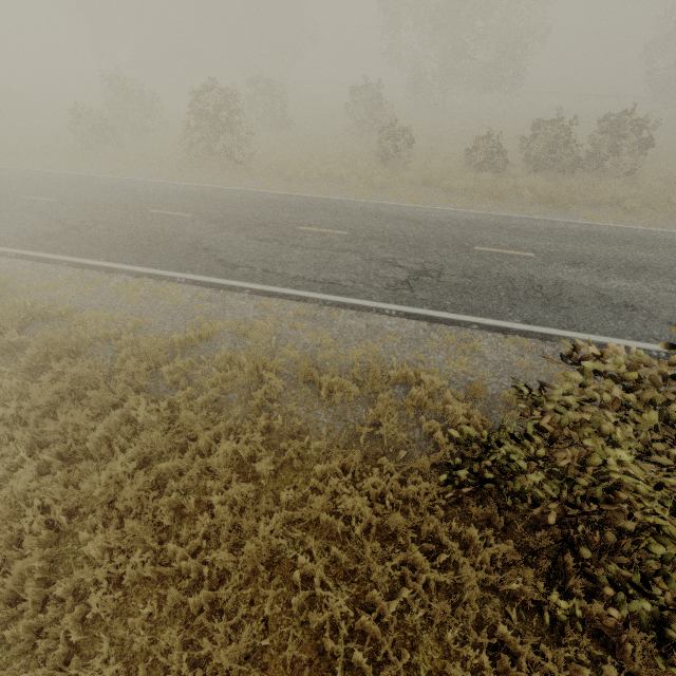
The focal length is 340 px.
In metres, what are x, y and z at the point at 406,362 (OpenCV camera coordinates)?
(1.45, 0.53, 7.19)

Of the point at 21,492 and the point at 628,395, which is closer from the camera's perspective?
the point at 628,395

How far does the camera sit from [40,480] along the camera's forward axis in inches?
195

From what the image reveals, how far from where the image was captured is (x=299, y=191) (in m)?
15.0

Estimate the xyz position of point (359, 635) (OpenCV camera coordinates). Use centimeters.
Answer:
(26, 354, 402)

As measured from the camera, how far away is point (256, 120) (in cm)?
2509

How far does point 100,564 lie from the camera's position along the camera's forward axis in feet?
13.7

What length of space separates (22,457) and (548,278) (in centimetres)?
1215

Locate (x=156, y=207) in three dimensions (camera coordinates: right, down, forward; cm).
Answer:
(-693, -499, 1292)

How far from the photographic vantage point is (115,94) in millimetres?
21250

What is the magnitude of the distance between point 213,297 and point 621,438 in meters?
8.50

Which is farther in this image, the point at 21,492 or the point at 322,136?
the point at 322,136

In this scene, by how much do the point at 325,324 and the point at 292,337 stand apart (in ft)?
2.94

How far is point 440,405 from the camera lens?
6238mm

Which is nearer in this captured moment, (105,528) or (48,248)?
(105,528)

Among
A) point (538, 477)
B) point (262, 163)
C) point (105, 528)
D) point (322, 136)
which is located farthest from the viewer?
point (322, 136)

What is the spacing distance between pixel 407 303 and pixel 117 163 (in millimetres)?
18682

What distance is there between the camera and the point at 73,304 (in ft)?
28.3

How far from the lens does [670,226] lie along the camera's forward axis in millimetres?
12805

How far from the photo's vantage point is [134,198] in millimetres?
13703

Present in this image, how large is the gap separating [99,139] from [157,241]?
16150mm

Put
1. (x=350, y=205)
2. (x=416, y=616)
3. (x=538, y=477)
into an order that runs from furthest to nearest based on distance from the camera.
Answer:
(x=350, y=205), (x=416, y=616), (x=538, y=477)
